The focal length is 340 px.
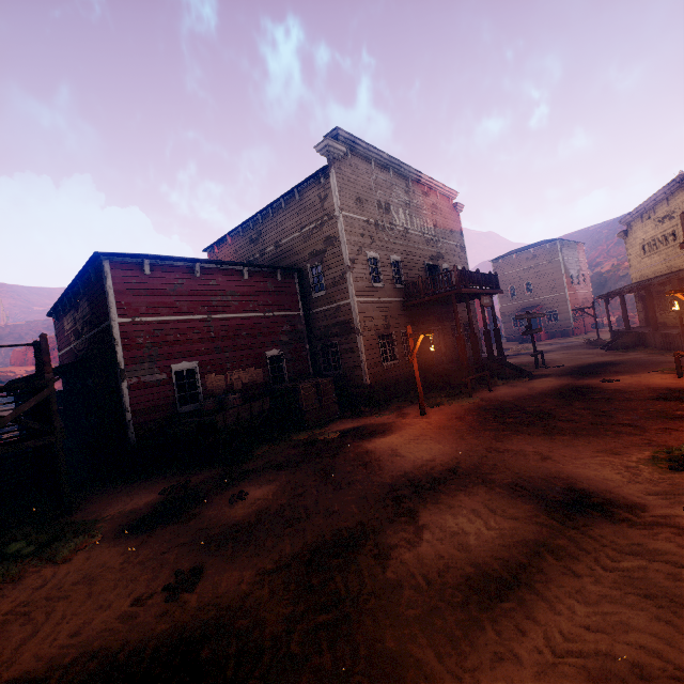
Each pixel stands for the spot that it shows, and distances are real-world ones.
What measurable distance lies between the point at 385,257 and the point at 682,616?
16012mm

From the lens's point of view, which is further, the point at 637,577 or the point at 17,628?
the point at 17,628

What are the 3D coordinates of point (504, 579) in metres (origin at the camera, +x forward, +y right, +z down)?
(3.96, 1.89, 2.76)

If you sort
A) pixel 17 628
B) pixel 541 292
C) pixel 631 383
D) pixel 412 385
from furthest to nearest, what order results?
pixel 541 292 > pixel 412 385 > pixel 631 383 > pixel 17 628

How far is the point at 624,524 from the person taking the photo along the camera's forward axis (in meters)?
4.59

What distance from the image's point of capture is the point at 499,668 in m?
2.95

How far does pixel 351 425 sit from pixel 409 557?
8391 mm

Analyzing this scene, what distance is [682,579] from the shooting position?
3566mm

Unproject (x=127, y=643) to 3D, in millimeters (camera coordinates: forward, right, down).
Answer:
(3924, -2459, 3464)

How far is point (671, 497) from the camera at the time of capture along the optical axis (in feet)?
16.5

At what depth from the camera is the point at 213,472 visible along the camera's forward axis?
993 cm

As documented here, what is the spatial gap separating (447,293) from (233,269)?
32.3 feet

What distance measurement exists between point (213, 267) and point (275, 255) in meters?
5.43

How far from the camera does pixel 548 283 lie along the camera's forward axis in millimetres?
40156

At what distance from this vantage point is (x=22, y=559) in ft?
20.8

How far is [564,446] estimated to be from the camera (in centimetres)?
762

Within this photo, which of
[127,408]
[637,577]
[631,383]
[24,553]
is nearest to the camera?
[637,577]

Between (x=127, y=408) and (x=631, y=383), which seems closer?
(x=127, y=408)

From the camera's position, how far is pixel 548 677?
281cm

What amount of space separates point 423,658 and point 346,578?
4.79 ft

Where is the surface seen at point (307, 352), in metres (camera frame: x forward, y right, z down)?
(16.69, -1.69, 0.50)

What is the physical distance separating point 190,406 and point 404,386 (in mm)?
10075

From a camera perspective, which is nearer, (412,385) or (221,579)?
(221,579)
